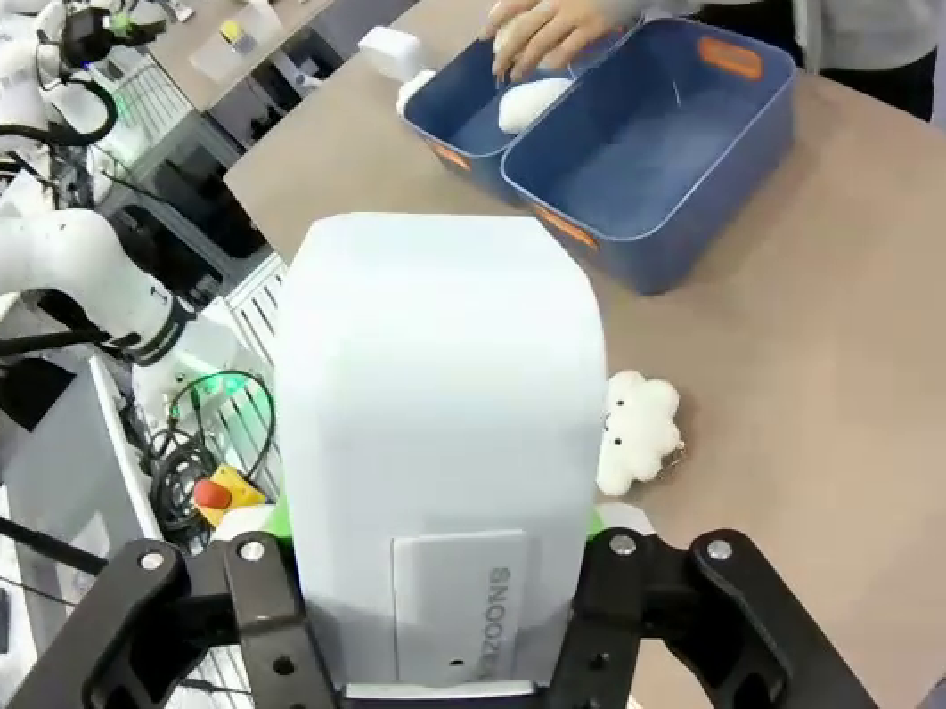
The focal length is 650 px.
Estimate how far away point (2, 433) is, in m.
3.223
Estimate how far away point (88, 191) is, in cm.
193.1
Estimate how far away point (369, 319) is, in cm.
9.1
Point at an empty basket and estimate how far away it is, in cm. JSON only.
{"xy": [676, 255], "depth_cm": 53.1}
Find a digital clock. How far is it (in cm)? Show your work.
Position in the image: (444, 391)
Endpoints: (282, 456), (595, 456)
Span in the image = 595 − 282 = 313 px
Actual span ≈ 4.7 cm
Distance = focal length × actual span / span in the image = 650 × 4.7 / 313 = 9.8 cm
